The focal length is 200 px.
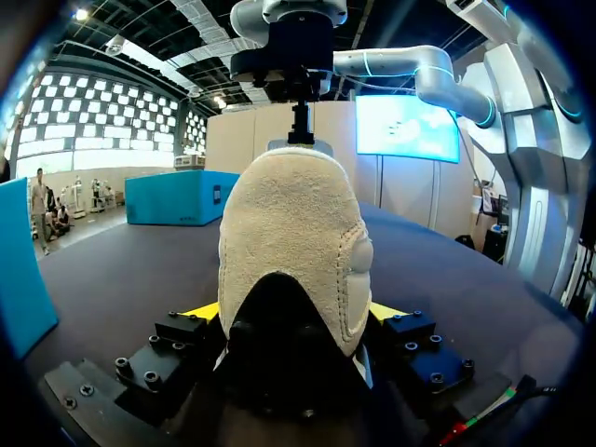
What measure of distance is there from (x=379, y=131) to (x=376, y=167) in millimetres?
515

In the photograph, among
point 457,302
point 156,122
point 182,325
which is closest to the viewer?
point 182,325

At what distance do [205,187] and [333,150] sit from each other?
1.99m

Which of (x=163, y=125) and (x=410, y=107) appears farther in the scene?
(x=163, y=125)

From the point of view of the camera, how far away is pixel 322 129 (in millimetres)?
2110

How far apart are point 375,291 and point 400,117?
1.92m

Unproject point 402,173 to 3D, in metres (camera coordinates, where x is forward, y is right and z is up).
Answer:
(2.078, 1.293, 0.662)

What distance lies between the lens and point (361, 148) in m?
1.77

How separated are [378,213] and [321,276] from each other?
721mm

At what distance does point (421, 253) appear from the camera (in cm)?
30.4

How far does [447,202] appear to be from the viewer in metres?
2.08

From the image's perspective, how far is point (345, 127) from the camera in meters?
2.02

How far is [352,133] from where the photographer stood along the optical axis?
2.03m

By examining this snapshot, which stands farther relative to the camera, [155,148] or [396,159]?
[155,148]

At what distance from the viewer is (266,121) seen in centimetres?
222.9

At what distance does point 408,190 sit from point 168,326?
8.397 ft

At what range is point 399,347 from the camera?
0.06 meters

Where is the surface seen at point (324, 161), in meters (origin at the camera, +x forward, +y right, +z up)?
(0.079, 0.012, 0.028)

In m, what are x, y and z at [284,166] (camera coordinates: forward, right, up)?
(0.078, -0.005, 0.025)

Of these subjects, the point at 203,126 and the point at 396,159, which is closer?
the point at 396,159

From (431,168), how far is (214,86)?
677.2 centimetres

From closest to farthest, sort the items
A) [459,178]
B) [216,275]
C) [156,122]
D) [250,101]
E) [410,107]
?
[216,275] < [410,107] < [459,178] < [156,122] < [250,101]

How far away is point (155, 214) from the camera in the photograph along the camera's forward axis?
17.54 inches
